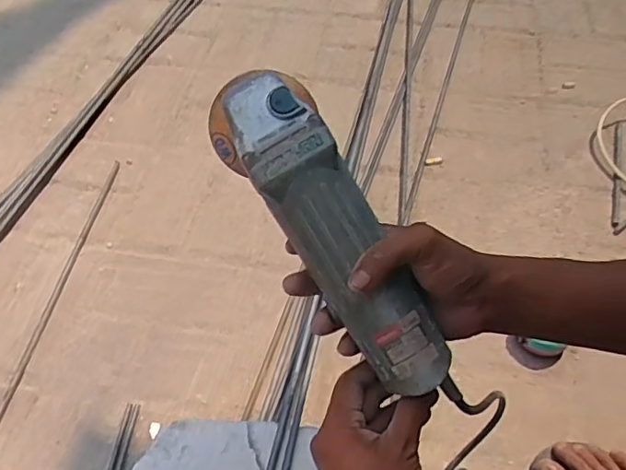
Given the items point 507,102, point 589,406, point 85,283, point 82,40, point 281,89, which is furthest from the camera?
point 82,40

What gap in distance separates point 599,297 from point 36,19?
1.280m

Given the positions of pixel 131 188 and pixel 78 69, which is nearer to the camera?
pixel 131 188

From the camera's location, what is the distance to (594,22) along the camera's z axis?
121.9 centimetres

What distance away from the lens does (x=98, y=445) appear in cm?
66.5

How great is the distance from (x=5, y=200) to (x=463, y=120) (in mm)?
763

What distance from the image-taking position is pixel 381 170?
3.065 feet

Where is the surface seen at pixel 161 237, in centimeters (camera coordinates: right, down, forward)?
(-22.3, 0.3, 85.2)

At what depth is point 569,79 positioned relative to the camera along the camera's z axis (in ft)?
3.555

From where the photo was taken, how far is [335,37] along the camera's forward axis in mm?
1138

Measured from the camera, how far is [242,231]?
847mm

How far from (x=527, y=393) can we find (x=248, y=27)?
0.905 metres

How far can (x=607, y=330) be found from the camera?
0.417 metres

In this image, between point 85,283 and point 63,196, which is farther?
point 63,196

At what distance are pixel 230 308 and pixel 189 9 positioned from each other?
75.4 cm

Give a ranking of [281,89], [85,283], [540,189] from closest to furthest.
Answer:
[281,89] → [85,283] → [540,189]

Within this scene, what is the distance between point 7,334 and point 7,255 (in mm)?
139

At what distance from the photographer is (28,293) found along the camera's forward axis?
2.631ft

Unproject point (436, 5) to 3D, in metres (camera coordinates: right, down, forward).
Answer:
(0.271, -0.502, 1.238)

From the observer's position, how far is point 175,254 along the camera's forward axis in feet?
2.734

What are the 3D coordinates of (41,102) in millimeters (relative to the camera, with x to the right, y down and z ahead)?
(-500, -244, 1076)

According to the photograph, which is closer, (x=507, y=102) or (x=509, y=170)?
(x=509, y=170)

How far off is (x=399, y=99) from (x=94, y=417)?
69.9 cm
